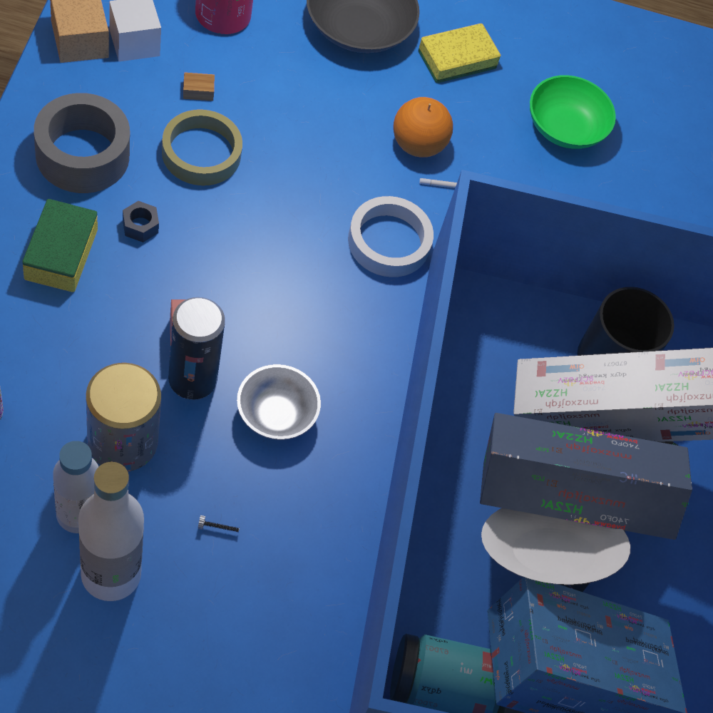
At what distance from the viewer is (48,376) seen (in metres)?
1.56

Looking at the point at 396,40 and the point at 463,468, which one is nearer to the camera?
the point at 463,468

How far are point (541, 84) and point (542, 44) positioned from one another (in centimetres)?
10.5

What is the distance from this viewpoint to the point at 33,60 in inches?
69.40

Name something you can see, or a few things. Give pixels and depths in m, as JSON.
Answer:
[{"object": "bowl", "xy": [365, 22], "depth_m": 1.867}, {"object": "box", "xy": [586, 476], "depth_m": 1.403}]

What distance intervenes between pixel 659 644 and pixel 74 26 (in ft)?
3.22

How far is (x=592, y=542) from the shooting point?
143.2cm

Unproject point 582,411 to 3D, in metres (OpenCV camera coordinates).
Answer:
(0.233, 0.057, 1.492)

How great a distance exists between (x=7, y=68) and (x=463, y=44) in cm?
121.9

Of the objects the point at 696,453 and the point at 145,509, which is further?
the point at 696,453

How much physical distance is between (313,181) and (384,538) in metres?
0.48

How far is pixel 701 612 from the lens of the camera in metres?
1.53

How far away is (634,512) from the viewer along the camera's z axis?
141.9 centimetres

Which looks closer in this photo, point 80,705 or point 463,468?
point 80,705

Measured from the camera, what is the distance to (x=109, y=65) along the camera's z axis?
5.826 feet

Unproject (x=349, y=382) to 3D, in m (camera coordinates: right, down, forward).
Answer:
(-0.008, 0.029, 1.607)

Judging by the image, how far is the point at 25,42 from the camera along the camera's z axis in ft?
9.15

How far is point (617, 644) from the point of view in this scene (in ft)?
4.50
